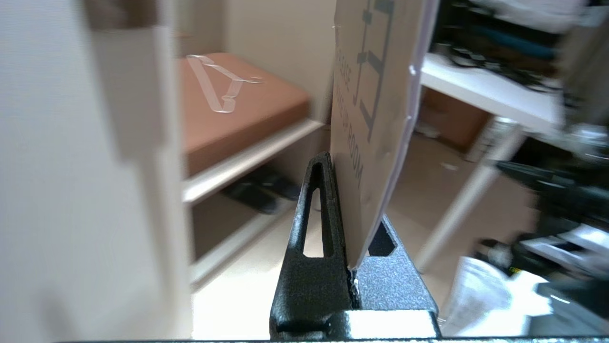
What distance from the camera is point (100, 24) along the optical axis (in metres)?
0.298

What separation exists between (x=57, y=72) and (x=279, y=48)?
2.802ft

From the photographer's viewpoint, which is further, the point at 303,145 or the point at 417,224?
the point at 417,224

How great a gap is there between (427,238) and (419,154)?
2.154ft

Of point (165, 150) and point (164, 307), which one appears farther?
point (164, 307)

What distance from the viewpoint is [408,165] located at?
5.648ft

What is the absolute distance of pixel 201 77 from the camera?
98.4cm

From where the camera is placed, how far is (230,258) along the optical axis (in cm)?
105.4

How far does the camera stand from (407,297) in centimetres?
7.5

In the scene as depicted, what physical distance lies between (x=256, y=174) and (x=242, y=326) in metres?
0.590

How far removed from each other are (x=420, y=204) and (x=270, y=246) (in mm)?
779

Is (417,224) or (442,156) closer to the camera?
(417,224)

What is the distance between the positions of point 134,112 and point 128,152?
5.6 centimetres

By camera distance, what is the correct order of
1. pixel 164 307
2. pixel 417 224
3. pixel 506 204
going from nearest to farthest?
1. pixel 164 307
2. pixel 417 224
3. pixel 506 204

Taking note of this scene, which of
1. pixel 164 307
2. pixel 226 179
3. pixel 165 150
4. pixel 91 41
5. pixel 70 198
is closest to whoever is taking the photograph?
pixel 91 41

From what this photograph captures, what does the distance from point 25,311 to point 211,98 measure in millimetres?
651

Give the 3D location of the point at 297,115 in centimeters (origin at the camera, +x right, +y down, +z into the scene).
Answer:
(-2.7, -21.0, 104.7)

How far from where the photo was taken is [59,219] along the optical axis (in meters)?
0.362

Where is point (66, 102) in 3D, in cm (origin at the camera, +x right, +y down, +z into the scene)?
(-24.3, -7.6, 31.1)

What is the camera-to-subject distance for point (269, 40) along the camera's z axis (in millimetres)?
1067

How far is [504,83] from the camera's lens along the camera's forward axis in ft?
2.865

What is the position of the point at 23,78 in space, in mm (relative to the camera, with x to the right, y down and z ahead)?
(-251, -87, 271)

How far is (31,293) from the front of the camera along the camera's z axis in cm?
37.6
